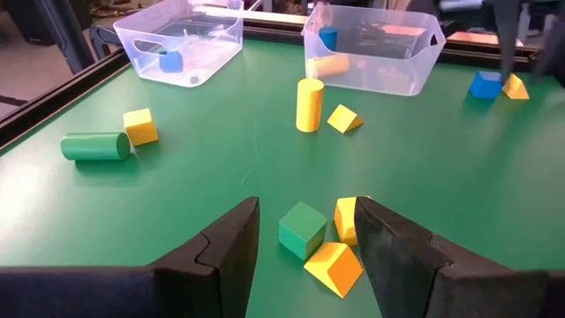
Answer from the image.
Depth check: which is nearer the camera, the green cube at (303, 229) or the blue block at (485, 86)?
green cube
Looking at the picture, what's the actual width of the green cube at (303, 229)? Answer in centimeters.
3.9
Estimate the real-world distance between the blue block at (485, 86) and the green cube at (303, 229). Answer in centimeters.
38.0
